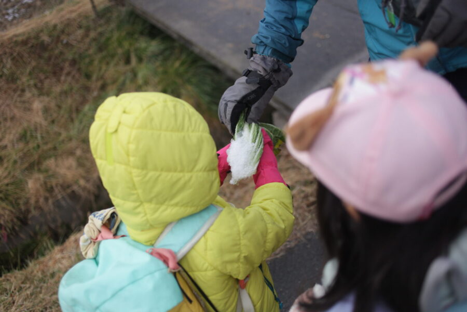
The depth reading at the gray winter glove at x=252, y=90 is 59.2 inches.
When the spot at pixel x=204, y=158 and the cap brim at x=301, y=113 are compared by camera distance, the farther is the spot at pixel x=204, y=158.
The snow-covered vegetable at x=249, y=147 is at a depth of 54.2 inches.
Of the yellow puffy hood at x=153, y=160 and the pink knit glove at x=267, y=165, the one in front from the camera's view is the yellow puffy hood.
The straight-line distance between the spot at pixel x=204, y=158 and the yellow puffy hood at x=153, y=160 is 3.9 inches.
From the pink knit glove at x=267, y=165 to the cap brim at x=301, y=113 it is 16.4 inches.
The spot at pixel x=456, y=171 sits 35.0 inches from the camera.
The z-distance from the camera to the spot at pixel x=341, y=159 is 35.7 inches.
